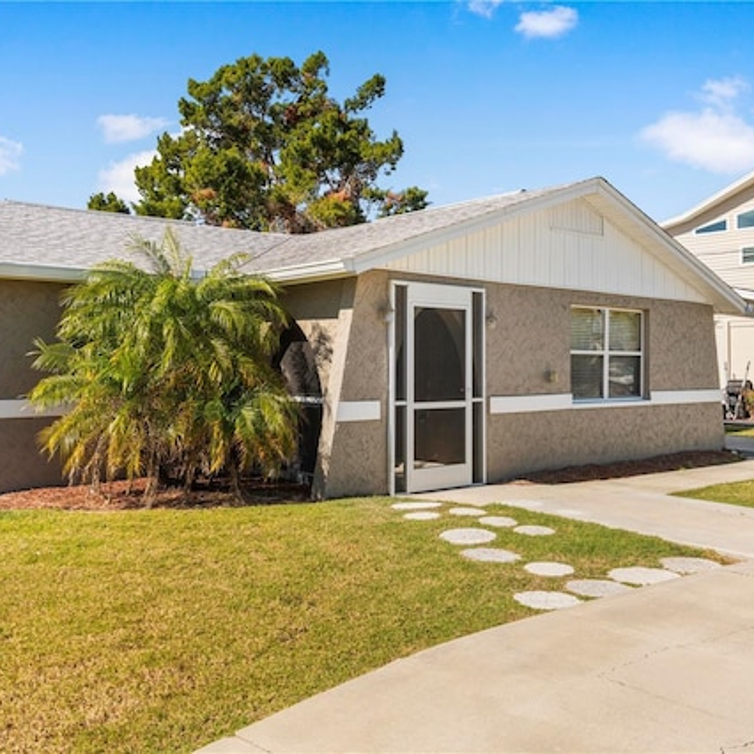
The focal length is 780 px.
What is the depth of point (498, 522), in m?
7.441
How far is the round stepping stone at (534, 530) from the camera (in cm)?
705.9
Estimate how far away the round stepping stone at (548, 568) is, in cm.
584.8
